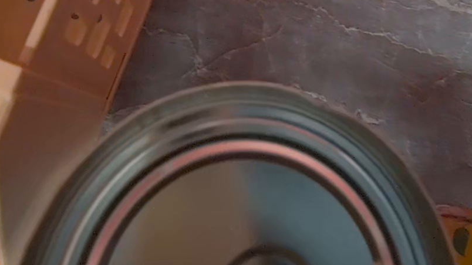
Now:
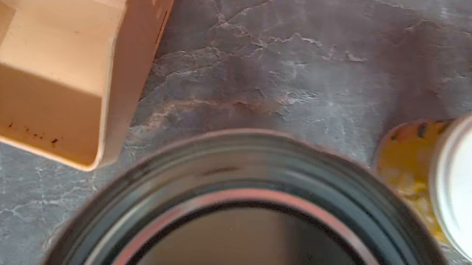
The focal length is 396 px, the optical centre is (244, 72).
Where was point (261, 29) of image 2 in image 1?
[249, 79]
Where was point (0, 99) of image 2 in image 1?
out of view
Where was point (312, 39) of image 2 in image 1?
[315, 93]
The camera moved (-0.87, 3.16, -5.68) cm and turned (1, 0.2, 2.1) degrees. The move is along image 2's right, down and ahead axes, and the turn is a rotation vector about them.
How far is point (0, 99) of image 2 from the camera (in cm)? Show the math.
In image 1: out of view, so can't triangulate
Depth by eye ≈ 21.8 cm
